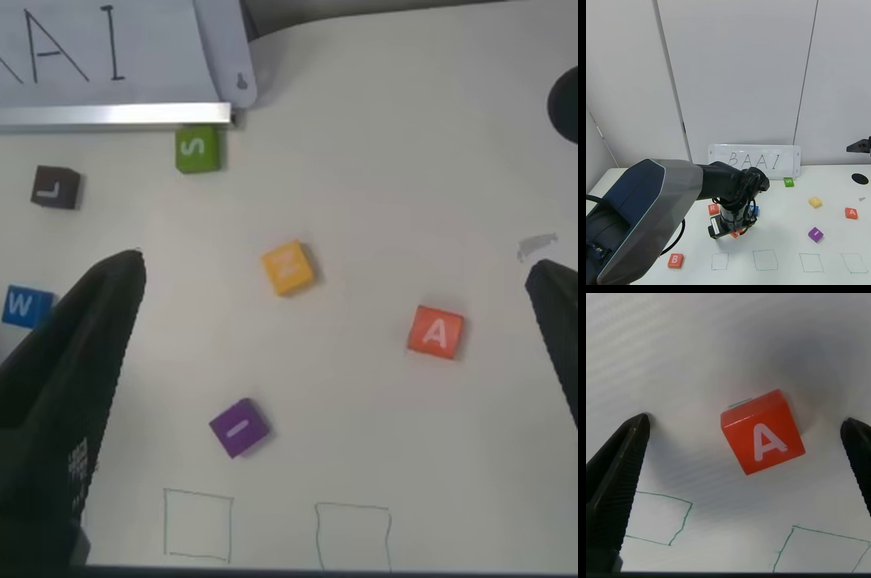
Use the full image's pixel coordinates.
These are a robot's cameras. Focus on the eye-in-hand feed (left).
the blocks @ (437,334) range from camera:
339 millimetres
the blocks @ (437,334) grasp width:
33 millimetres
